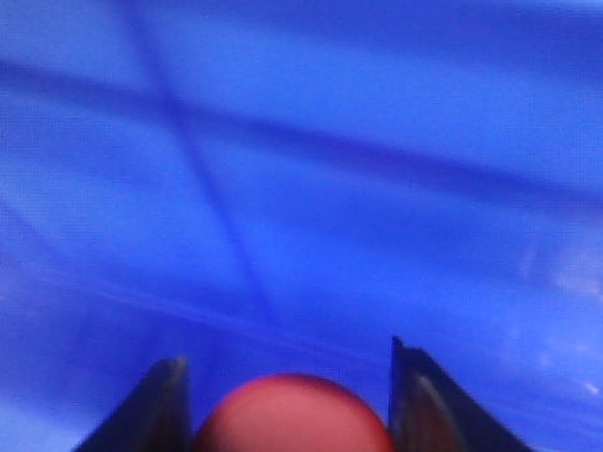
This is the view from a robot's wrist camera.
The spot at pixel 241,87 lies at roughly ten centimetres from the camera.
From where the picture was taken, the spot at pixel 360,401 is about thirteen centimetres away.
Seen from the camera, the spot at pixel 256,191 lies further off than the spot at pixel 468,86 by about four centimetres.
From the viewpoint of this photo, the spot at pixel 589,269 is eleven centimetres away.
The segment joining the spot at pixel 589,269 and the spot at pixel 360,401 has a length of five centimetres.
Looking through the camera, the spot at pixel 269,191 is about twelve centimetres away.
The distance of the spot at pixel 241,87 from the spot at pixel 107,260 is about ten centimetres.
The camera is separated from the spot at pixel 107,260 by seventeen centimetres.
